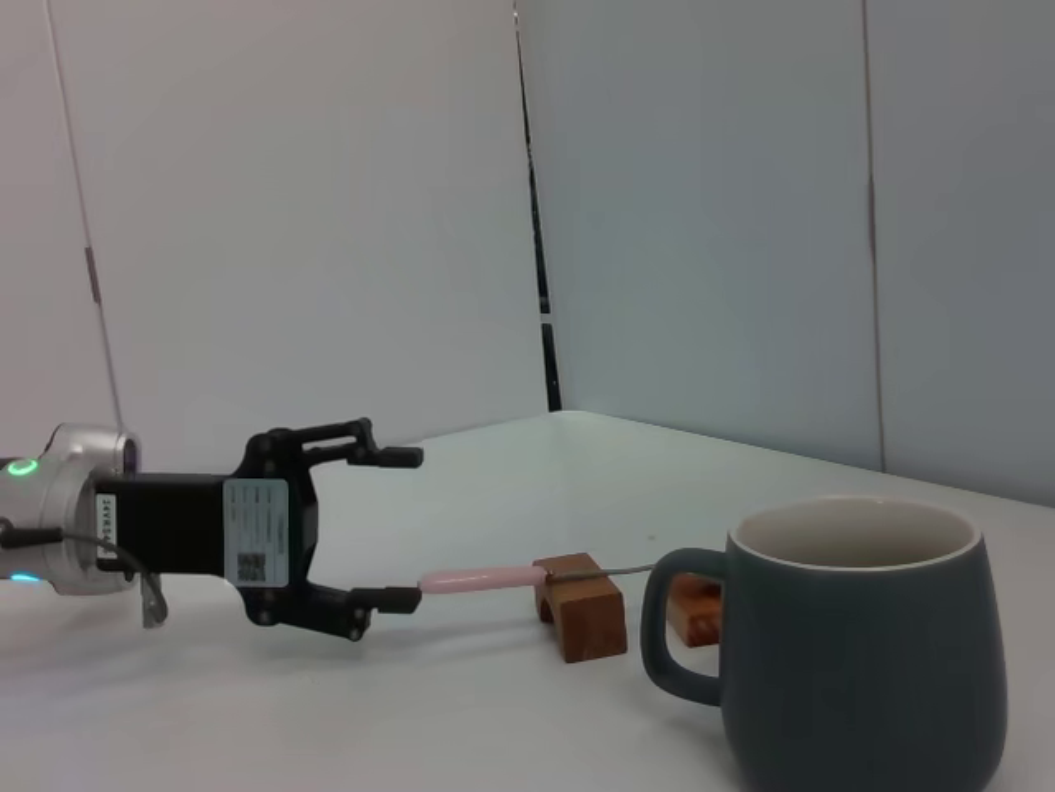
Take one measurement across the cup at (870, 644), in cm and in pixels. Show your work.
Physical size ≈ 12.4 cm
Edges: (642, 644), (1001, 644)
Size in the image = 1001 − 642 = 359 px
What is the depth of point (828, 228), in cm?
72.7
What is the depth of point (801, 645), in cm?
31.0
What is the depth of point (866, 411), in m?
0.730
